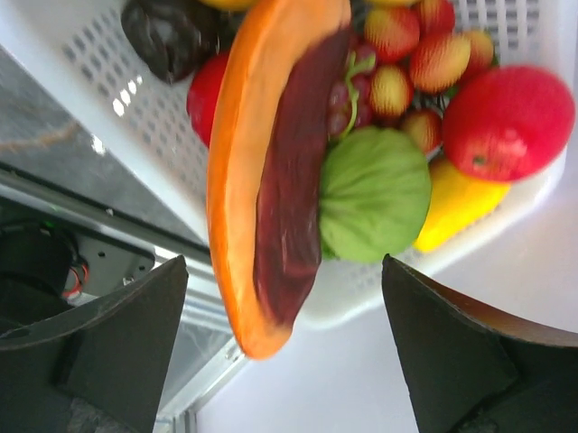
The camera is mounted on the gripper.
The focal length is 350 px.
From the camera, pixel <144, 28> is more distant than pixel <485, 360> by 12.3 cm.
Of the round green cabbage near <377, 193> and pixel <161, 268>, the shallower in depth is pixel <161, 268>.
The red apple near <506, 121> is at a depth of 22.0 cm.
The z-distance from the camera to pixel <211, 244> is 20.9 cm.
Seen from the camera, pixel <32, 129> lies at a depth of 26.0 cm.
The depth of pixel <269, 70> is 18.1 cm.
